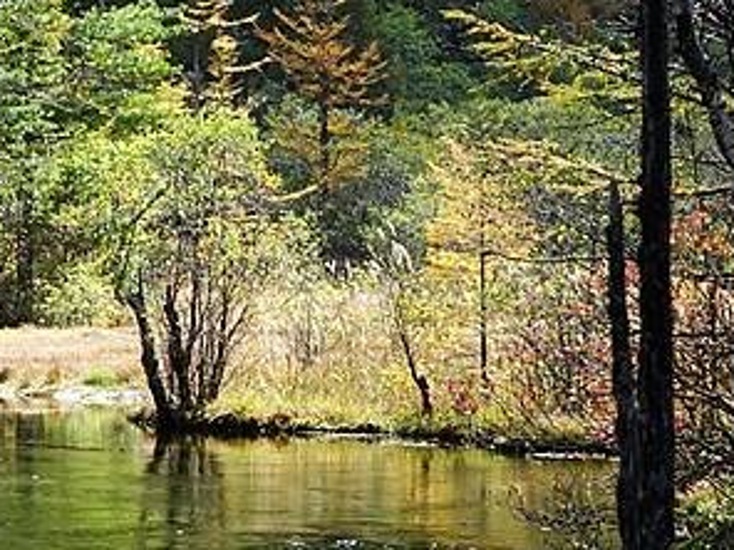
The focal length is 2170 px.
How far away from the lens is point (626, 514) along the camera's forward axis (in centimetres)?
1306

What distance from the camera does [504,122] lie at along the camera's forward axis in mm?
57469

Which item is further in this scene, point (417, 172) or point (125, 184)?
point (417, 172)

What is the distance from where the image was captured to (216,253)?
105 ft

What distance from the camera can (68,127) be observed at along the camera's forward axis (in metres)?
34.9

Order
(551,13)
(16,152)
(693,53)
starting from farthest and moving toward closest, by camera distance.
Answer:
(551,13)
(16,152)
(693,53)

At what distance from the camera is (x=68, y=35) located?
3999cm

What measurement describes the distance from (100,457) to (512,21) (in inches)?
1448

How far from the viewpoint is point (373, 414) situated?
103 ft

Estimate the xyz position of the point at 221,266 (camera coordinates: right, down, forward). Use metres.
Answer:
(-2.13, -0.13, 31.81)

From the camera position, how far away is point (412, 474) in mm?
25521

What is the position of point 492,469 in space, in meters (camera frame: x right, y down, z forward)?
(1.50, 2.33, 26.00)

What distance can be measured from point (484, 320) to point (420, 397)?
69.5 inches

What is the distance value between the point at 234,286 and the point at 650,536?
1916 centimetres

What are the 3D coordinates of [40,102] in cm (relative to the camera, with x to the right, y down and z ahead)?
(-513, -272, 3400)

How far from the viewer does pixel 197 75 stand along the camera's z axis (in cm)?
6434

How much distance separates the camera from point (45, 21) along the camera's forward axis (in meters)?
33.1

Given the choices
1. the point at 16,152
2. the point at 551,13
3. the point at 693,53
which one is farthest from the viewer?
the point at 551,13

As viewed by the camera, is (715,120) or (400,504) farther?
(400,504)

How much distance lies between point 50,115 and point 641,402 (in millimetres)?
25857

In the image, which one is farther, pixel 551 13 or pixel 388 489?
pixel 551 13

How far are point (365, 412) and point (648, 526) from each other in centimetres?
1870

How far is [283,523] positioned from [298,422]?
37.2 ft
